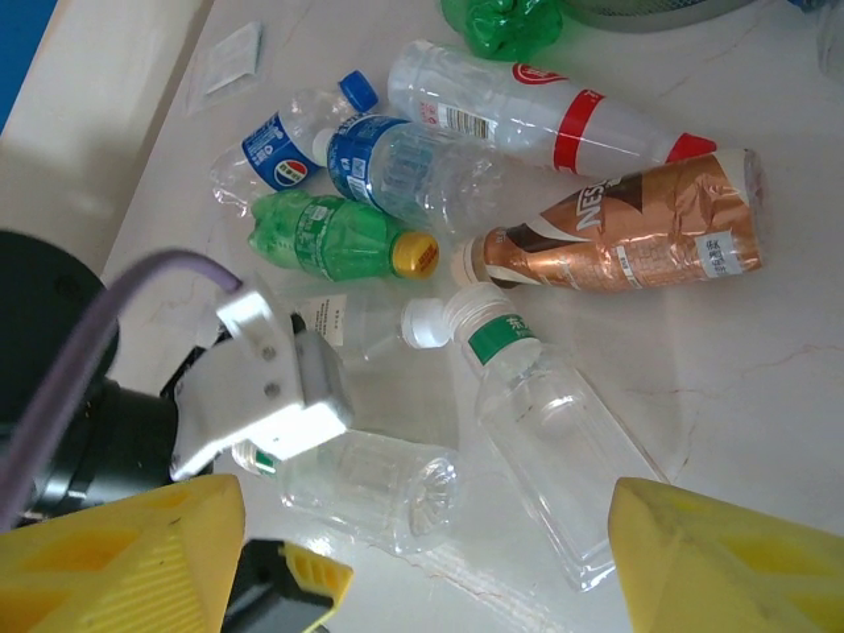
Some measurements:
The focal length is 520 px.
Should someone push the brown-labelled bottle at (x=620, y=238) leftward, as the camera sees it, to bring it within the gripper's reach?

Yes.

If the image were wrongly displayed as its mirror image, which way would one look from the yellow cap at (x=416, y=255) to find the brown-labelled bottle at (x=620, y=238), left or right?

Left.

